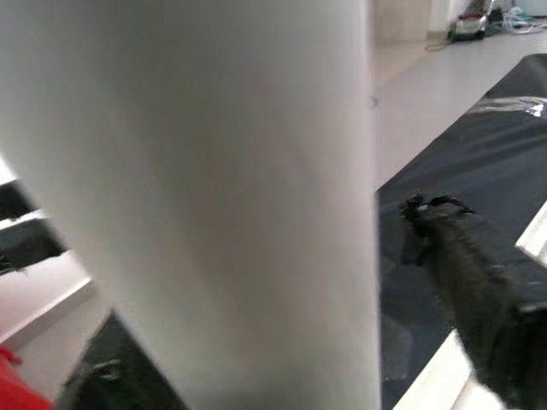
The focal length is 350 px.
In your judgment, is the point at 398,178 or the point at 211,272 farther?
the point at 398,178

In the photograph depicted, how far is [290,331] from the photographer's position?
2.39 inches

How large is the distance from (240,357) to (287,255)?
22 mm

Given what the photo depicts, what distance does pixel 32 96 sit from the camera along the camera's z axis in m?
0.04

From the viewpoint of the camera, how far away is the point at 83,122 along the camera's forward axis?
0.144 ft

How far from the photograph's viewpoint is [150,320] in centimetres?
6.2

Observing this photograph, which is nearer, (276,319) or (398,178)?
(276,319)

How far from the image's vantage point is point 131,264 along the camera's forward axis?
5.5 cm

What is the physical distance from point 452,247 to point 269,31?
0.06 m

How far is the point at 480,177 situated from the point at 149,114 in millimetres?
379

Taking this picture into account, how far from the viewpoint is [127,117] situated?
4.4 cm

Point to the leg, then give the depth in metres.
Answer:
[214, 196], 0.048 metres

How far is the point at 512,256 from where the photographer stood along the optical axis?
6.7 cm

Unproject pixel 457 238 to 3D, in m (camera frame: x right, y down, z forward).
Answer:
(0.039, 0.008, 0.074)

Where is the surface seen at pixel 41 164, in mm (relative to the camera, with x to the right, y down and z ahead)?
(-32, -5, 49)

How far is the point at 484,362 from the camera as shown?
6.6 cm

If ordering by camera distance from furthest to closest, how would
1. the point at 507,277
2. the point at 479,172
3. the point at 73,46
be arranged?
the point at 479,172 > the point at 507,277 > the point at 73,46

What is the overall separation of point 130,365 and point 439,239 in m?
0.07
